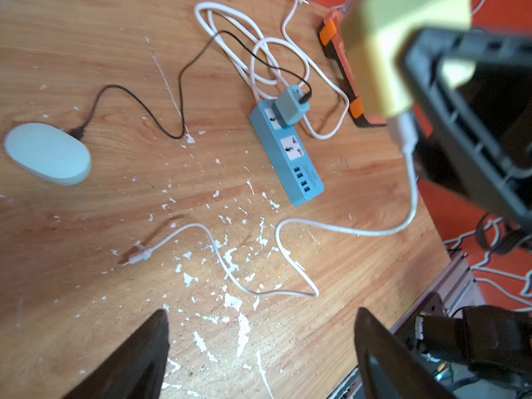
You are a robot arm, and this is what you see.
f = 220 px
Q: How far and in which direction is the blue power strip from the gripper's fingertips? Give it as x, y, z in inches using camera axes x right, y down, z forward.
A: [2.2, -3.7, 9.5]
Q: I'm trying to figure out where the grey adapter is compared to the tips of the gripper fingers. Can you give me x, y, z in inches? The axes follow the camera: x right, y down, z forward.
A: [1.7, -6.5, 8.5]
